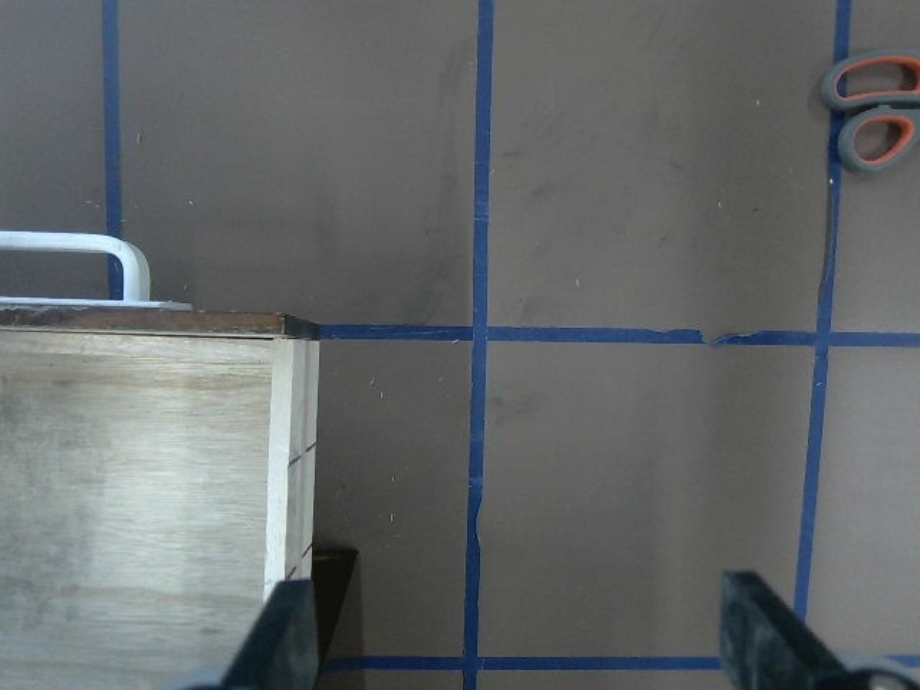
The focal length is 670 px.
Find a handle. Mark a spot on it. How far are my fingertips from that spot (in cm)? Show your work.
Where the fingertips would meet: pixel (512, 587), depth ≈ 16.0 cm
Handle: pixel (841, 68), depth ≈ 43.3 cm
Ahead = object depth − fingertip depth = 43.3 − 16.0 = 27.3 cm
Right of the fingertips ≈ 23.5 cm
Down from the fingertips ≈ -24.0 cm
Distance = √(ahead² + right² + down²) = √(27.3² + 23.5² + (-24.0)²) = 43.3 cm
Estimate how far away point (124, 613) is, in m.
0.339
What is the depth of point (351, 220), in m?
0.444
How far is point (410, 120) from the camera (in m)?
0.437
